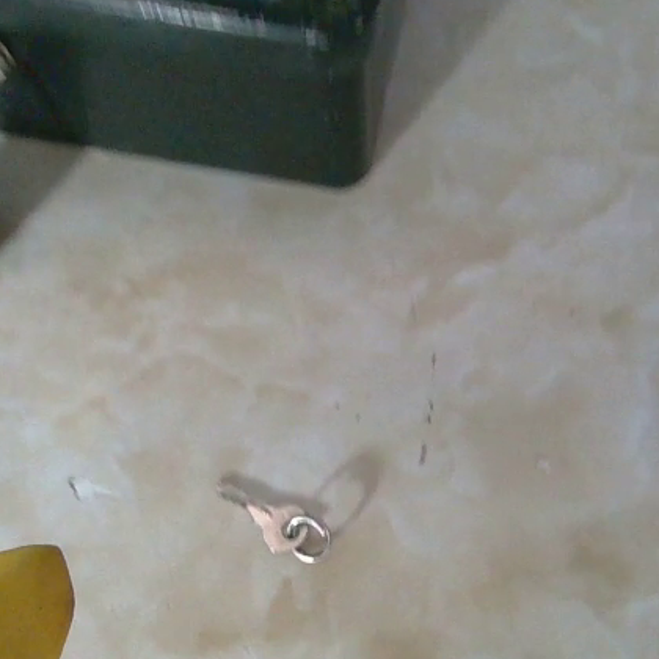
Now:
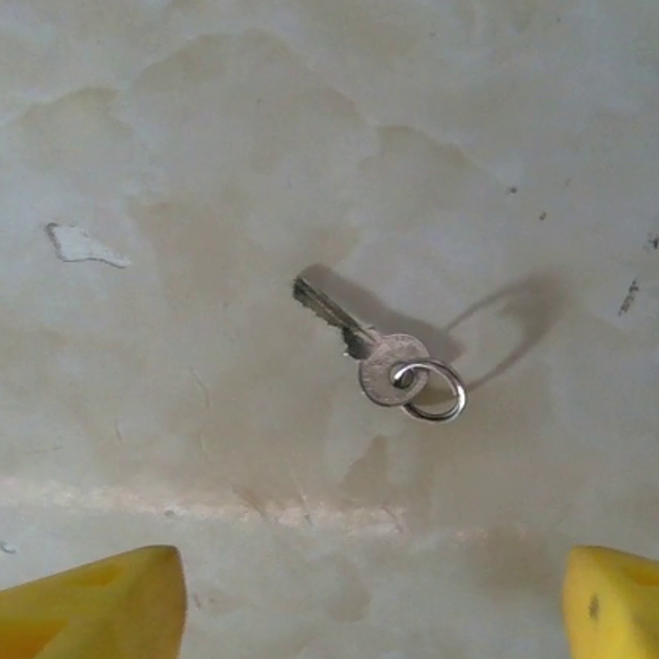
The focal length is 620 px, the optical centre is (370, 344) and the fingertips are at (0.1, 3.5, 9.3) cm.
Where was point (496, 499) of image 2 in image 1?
[373, 609]
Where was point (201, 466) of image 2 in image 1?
[171, 624]
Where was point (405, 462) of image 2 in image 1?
[306, 593]
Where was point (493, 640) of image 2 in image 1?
out of view
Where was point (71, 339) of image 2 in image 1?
[84, 550]
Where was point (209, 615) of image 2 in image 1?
out of view
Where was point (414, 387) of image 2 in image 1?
[299, 536]
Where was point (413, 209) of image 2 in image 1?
[282, 428]
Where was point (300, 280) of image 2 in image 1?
[220, 483]
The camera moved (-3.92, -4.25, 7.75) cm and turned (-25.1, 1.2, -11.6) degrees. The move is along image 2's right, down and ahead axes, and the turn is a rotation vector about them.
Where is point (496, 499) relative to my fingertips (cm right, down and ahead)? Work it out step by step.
Same point in image 1: (373, 609)
Lens distortion: small
Corrected for the turn = (373, 609) rotated by (25.1, -1.2, 11.6) degrees = (337, 319)
Shift in y = 319 − 499 = -180 px
Pixels from centre = 319 − 344 = -25 px
Depth = (focal length × move down − pixels from centre × move ahead) ÷ shift = (620 × (-4.25) − (-25) × 7.75) ÷ (-180) = (-2635 − (-193.75)) ÷ (-180) = -2441.25 ÷ (-180) = 13.6 cm
Right of the camera = (x − centre x) × depth ÷ focal length = (496 − 370) × 13.6 ÷ 620 = 2.8 cm
Down from the camera = (y − centre y) × depth ÷ focal length = (499 − 344) × 13.6 ÷ 620 = 3.4 cm
From the fingertips = (right, down, depth) − fingertips = (2.8, 3.4, 13.6) − (0.1, 3.5, 9.3) = (2.7, -0.1, 4.3) cm
Between the fingers? no
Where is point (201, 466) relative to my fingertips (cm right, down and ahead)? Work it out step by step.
Same point in image 1: (171, 624)
Lens distortion: small
Corrected for the turn = (171, 624) rotated by (25.1, -1.2, 11.6) degrees = (150, 295)
Shift in y = 295 − 466 = -171 px
Pixels from centre = 295 − 344 = -49 px
Depth = (focal length × move down − pixels from centre × move ahead) ÷ shift = (620 × (-4.25) − (-49) × 7.75) ÷ (-171) = (-2635 − (-379.75)) ÷ (-171) = -2255.25 ÷ (-171) = 13.2 cm
Right of the camera = (x − centre x) × depth ÷ focal length = (201 − 370) × 13.2 ÷ 620 = -3.6 cm
Down from the camera = (y − centre y) × depth ÷ focal length = (466 − 344) × 13.2 ÷ 620 = 2.6 cm
From the fingertips = (right, down, depth) − fingertips = (-3.6, 2.6, 13.2) − (0.1, 3.5, 9.3) = (-3.7, -0.9, 3.9) cm
Between the fingers? no
